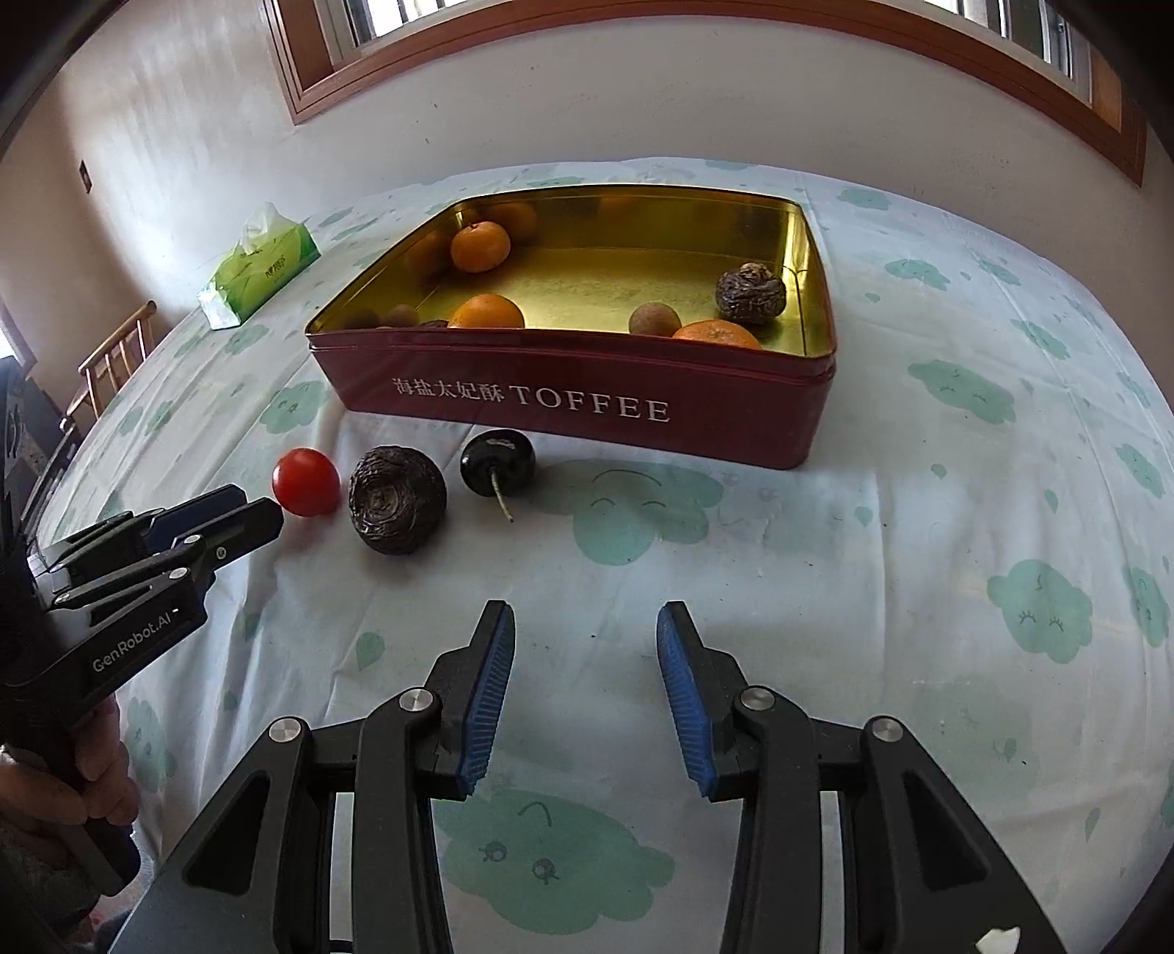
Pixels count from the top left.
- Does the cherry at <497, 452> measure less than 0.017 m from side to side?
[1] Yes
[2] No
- 2
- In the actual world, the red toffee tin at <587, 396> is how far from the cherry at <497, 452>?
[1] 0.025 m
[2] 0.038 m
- 2
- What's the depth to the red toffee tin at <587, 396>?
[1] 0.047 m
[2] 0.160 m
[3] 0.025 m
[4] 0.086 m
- 2
